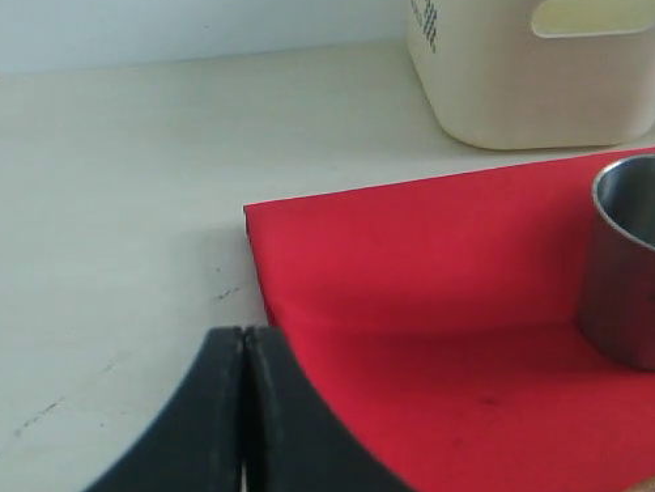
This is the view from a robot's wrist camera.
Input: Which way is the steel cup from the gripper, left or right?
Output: Right
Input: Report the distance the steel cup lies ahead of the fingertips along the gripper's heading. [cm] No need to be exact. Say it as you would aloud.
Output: Fifteen centimetres
